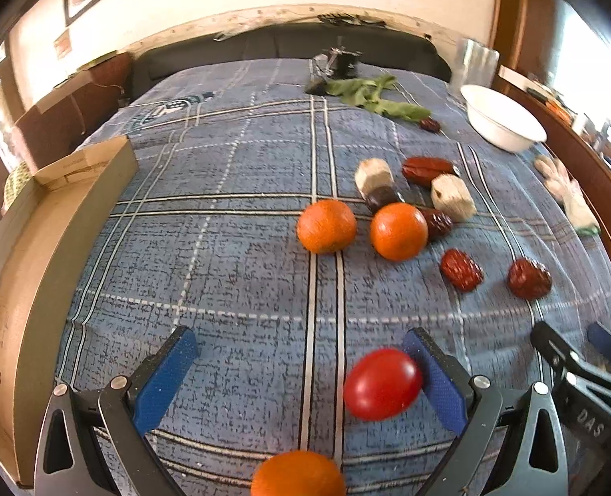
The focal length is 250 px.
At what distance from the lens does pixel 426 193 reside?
174mm

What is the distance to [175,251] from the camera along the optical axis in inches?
5.45

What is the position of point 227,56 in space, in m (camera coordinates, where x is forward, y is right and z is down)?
(0.934, -0.392, -0.996)

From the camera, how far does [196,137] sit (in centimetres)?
22.2

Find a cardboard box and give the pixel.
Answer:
(30, 268)

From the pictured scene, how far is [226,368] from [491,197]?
246 millimetres

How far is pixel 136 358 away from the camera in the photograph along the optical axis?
0.318ft

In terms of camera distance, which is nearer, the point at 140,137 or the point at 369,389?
the point at 369,389

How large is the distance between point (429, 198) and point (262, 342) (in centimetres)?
15.5

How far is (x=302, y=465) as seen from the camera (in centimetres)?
5.9

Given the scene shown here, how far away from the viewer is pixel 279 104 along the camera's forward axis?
26.4cm

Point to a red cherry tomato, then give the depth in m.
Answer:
(383,384), 0.076 m

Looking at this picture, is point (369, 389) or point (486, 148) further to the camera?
point (486, 148)

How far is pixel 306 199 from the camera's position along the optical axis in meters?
0.165

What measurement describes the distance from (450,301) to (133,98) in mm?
1764

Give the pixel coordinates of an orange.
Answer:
(298, 482)

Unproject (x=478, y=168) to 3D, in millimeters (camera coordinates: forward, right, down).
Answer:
(197, 177, -83)

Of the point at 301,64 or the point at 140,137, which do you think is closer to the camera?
the point at 140,137

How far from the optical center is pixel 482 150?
0.229m

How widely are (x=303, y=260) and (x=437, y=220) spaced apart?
87mm
